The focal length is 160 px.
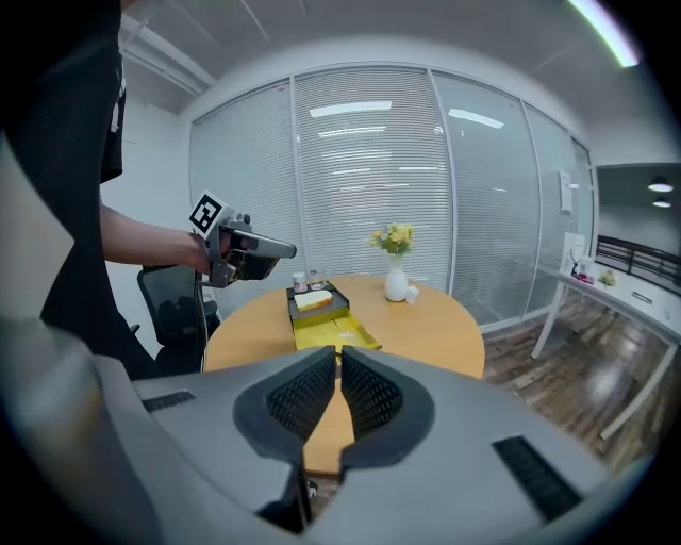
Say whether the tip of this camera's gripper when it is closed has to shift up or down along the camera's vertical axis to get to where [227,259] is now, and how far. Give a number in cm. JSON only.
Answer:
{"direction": "up", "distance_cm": 7.0}

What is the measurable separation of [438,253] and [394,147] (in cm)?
84.4

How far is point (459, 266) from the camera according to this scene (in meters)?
1.109

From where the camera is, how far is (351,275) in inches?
42.89

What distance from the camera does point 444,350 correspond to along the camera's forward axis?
1.185 ft

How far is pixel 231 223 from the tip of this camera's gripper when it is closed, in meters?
0.251

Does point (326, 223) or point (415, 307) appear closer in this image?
point (415, 307)

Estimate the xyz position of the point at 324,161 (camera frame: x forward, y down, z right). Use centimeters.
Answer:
(101.0, -76.5, -13.3)

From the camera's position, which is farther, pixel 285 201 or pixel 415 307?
pixel 285 201

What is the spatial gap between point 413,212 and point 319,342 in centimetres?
103.7

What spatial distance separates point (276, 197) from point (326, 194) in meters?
0.382

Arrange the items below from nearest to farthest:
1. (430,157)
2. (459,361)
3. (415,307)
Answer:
(459,361)
(415,307)
(430,157)

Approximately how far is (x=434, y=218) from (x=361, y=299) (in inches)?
33.09

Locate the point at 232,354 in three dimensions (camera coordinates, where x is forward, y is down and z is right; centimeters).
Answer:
(39.5, 25.8, -33.2)

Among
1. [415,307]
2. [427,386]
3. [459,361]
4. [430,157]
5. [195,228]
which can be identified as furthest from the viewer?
[430,157]

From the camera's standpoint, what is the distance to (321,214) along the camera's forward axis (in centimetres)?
110.8

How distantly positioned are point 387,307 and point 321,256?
696 mm

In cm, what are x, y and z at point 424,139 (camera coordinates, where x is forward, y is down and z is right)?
(90.2, -93.5, 58.7)

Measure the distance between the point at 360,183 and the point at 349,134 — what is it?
0.380 meters

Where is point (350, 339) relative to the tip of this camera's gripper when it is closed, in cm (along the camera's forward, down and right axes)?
(34.6, 15.3, 3.0)

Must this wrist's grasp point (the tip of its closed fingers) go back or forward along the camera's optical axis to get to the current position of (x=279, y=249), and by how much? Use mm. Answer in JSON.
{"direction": "forward", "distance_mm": 143}

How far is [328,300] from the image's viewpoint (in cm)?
56.7

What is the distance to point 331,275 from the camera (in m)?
1.213

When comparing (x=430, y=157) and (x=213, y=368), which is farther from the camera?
(x=430, y=157)

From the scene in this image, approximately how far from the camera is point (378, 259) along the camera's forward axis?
1.159 meters

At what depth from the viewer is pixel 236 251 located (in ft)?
0.789

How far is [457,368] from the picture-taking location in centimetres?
29.6
